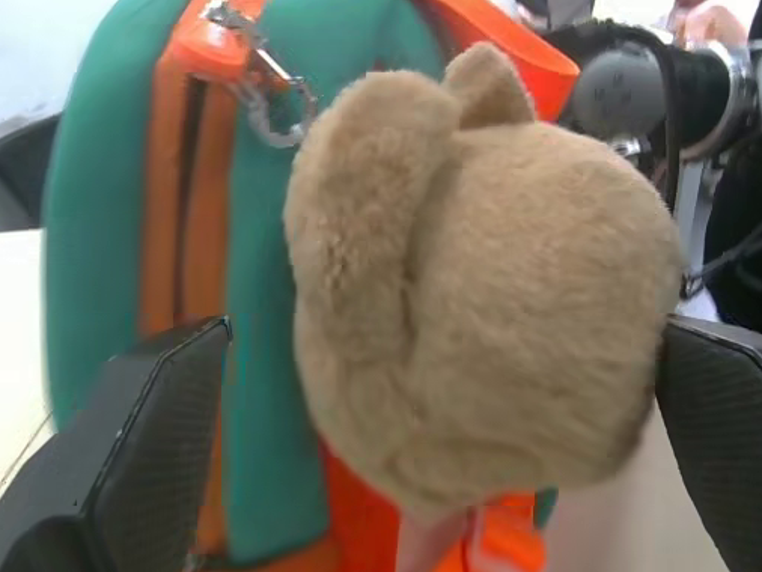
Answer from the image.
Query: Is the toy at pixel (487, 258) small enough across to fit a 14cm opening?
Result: Yep.
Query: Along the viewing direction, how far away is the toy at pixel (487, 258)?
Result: 8.8cm.
